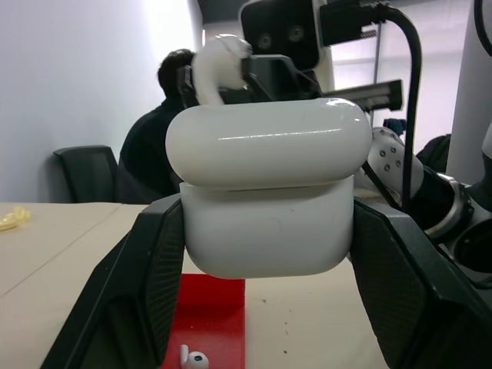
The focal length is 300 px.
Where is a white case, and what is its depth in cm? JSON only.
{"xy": [266, 197], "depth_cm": 8.3}
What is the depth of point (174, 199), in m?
0.09
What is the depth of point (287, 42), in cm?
17.7
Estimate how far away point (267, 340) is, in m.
0.28
